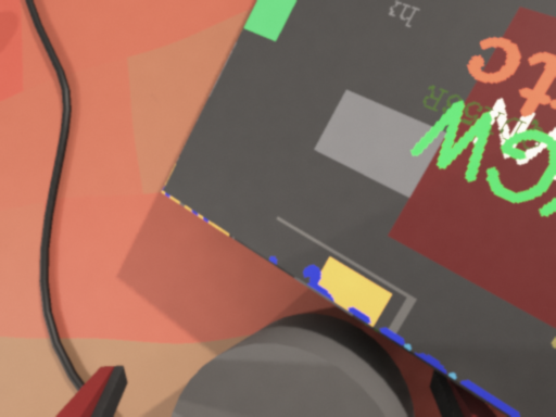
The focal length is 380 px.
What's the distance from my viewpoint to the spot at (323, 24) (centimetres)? about 9.8 cm
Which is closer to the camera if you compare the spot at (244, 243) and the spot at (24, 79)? the spot at (244, 243)
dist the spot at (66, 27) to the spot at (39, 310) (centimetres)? about 12.4 cm
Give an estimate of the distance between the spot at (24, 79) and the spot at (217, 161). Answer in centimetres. about 13.0 cm
